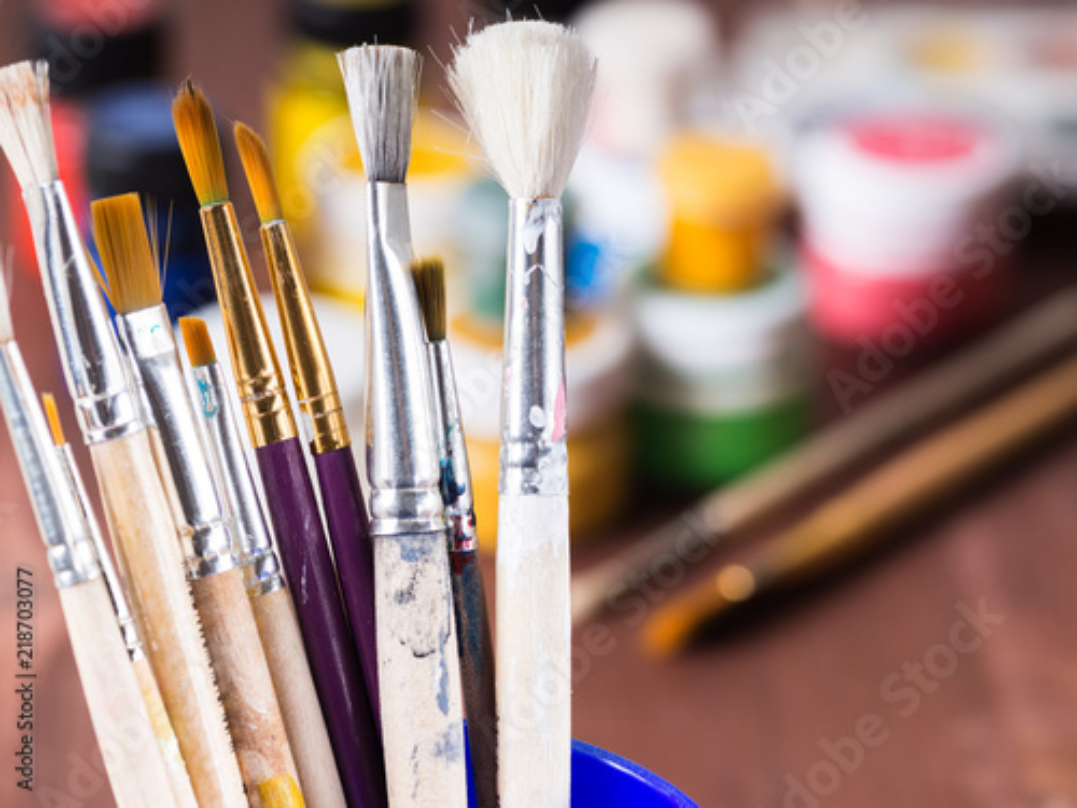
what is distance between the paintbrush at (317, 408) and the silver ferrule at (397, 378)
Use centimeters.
Best guess: 1.2 centimetres.
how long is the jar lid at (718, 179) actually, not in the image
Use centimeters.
It comes to about 2.7 centimetres.
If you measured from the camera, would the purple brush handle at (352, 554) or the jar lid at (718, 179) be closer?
That would be the purple brush handle.
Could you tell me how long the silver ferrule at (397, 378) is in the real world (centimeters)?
Estimated 4.3 centimetres.
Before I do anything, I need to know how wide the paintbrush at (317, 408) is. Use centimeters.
It measures about 0.5 centimetres.
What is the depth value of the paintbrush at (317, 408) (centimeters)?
Close to 27.2 centimetres.
